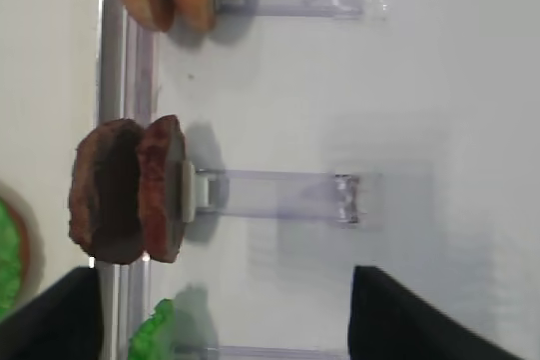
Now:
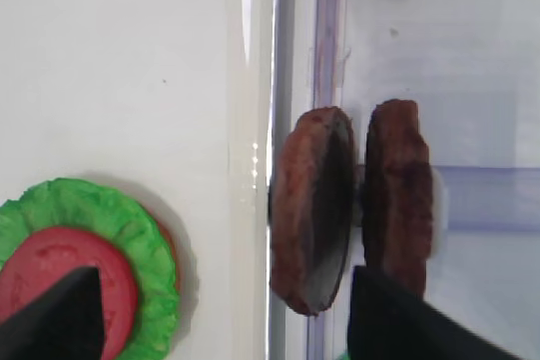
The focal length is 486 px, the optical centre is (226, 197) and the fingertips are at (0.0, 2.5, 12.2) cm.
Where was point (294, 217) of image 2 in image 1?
[80, 183]
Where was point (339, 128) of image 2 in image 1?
[131, 134]
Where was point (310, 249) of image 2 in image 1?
[95, 209]
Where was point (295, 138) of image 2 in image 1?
[89, 134]
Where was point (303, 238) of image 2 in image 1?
[88, 199]
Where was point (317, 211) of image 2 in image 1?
[102, 184]
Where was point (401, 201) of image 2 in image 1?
[145, 170]
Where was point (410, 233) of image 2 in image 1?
[149, 191]
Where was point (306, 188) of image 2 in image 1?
[90, 164]
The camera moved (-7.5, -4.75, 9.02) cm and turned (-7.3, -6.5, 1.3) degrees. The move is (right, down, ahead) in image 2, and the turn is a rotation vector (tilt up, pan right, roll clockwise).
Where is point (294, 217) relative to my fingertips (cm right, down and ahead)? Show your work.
Same point in image 1: (80, 183)
Lens distortion: small
With the camera's turn undone = (80, 183) rotated by (7.3, 6.5, -1.3) degrees = (136, 124)
Parallax in x = 136 − 294 = -158 px
Pixels from centre = 136 − 226 = -90 px
Depth = (focal length × move right − pixels from centre × move ahead) / parallax = (486 × (-7.5) − (-90) × 9.02) / (-158) = (-3645 − (-811.8)) / (-158) = -2833.2 / (-158) = 17.9 cm
Right of the camera = (x − centre x) × depth / focal length = (294 − 226) × 17.9 / 486 = 2.5 cm
Down from the camera = (y − centre y) × depth / focal length = (217 − 197) × 17.9 / 486 = 0.7 cm
Offset = (right, down, depth) − fingertips = (2.5, 0.7, 17.9) − (0.0, 2.5, 12.2) = (2.5, -1.8, 5.7) cm
Between the fingers? no
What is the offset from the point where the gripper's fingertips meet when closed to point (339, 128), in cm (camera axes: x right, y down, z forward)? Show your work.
Same point in image 1: (131, 134)
Lens distortion: small
With the camera's turn undone = (131, 134) rotated by (7.3, 6.5, -1.3) degrees = (184, 73)
Parallax in x = 184 − 339 = -155 px
Pixels from centre = 184 − 226 = -42 px
Depth = (focal length × move right − pixels from centre × move ahead) / parallax = (486 × (-7.5) − (-42) × 9.02) / (-155) = (-3645 − (-378.84)) / (-155) = -3266.16 / (-155) = 21.1 cm
Right of the camera = (x − centre x) × depth / focal length = (339 − 226) × 21.1 / 486 = 4.9 cm
Down from the camera = (y − centre y) × depth / focal length = (128 − 197) × 21.1 / 486 = -3.0 cm
Offset = (right, down, depth) − fingertips = (4.9, -3.0, 21.1) − (0.0, 2.5, 12.2) = (4.9, -5.5, 8.9) cm
Between the fingers? no
